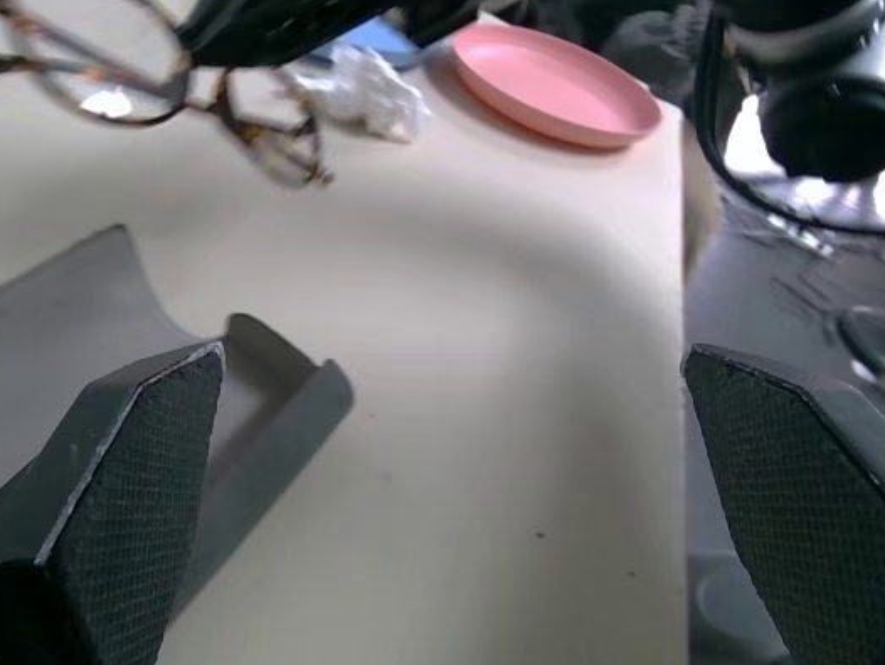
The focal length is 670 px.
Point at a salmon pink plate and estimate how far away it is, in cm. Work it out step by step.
Location: (544, 81)
Endpoints: (453, 47), (653, 127)
Size in the image = sqrt((653 - 453)**2 + (127 - 47)**2) = 215 px
Actual size ~ 19.1 cm
Depth = focal length * actual size / size in the image = 670 * 19.1 / 215 = 59.5 cm
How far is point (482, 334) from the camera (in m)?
0.32
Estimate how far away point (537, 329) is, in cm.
33.8
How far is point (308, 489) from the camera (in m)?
0.23
